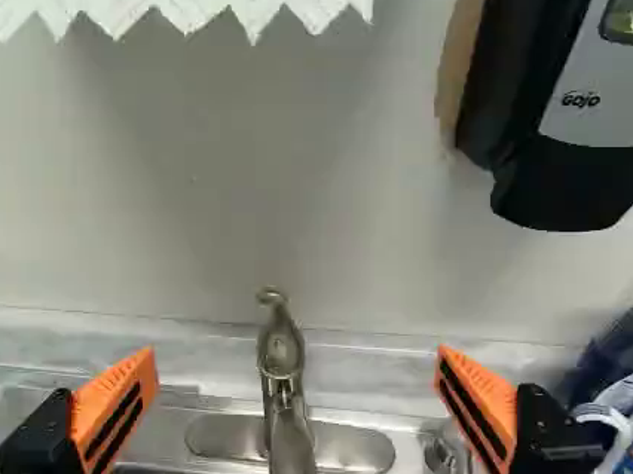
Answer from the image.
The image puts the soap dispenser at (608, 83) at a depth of 21.3 centimetres.
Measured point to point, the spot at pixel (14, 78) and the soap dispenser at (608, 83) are 45.8 centimetres apart.
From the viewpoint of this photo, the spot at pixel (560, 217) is 25.4 centimetres away.
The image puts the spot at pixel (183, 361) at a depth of 48.1 centimetres.
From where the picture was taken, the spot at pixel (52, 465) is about 9.6 centimetres away.
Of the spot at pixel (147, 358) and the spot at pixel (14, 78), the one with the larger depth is the spot at pixel (14, 78).
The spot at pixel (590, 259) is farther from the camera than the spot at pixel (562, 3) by 18.3 centimetres.
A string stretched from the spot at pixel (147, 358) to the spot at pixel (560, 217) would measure 27.3 centimetres.
